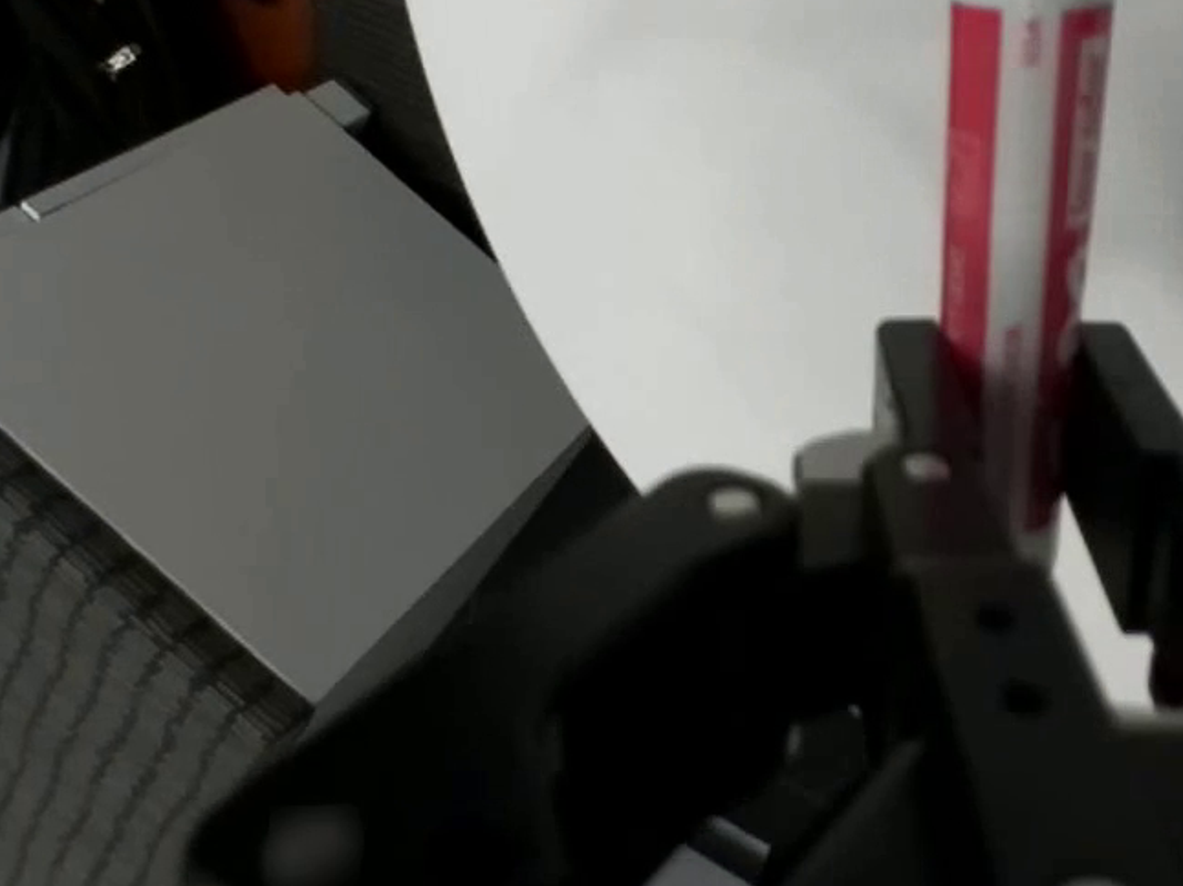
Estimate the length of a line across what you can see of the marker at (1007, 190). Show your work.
True size ~ 1.7 cm
Edges: (946, 186), (1093, 198)
Apparent size = sqrt((1093 - 946)**2 + (198 - 186)**2) = 147 px
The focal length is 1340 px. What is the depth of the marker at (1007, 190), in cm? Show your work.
Distance from the camera = focal length * true size / apparent size = 1340 * 1.7 / 147 = 15.5 cm
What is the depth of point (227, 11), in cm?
142.1
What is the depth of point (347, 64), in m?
1.392
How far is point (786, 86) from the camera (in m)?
0.363
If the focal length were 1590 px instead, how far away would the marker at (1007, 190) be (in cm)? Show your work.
Distance from the camera = focal length * true size / apparent size = 1590 * 1.7 / 147 = 18.4 cm
